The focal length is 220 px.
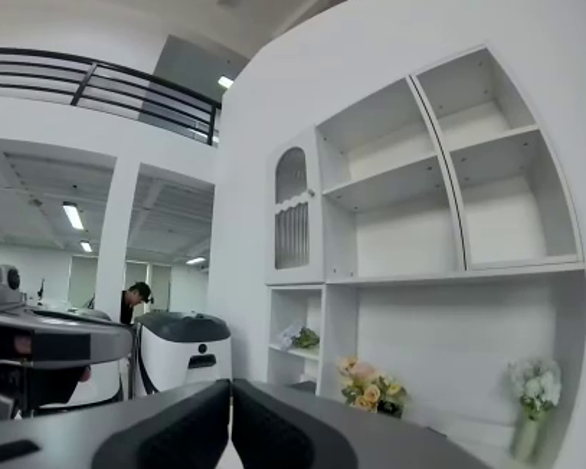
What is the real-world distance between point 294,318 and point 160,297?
5.384 meters

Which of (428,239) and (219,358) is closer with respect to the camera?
(428,239)

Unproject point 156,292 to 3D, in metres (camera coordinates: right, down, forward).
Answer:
(-3.566, 1.478, 4.821)

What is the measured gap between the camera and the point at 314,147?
2.903 feet

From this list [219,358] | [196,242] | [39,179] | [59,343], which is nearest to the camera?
[59,343]

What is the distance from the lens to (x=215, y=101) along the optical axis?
8.670 feet

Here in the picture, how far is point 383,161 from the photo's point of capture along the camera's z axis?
3.129 feet

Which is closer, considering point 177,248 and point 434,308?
point 434,308

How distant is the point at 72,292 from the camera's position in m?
3.733

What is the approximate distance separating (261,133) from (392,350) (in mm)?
1661

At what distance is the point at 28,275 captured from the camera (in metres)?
2.934

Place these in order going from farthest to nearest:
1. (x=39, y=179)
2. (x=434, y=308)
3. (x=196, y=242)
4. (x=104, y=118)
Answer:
1. (x=196, y=242)
2. (x=39, y=179)
3. (x=104, y=118)
4. (x=434, y=308)

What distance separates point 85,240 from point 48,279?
1.882 metres

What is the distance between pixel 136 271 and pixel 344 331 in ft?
18.969

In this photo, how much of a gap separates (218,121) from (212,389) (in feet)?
10.365

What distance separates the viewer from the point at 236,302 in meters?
1.473

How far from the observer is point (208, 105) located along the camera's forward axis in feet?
8.528

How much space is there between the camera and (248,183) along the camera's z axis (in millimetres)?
1691

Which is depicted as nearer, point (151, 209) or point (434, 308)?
point (434, 308)

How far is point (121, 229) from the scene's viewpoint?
4.615 ft

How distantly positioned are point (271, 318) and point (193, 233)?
387.4 centimetres

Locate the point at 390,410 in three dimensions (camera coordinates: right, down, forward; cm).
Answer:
(33.6, 51.1, 54.0)

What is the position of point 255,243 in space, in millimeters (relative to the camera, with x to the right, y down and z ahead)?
(-248, 60, 1457)
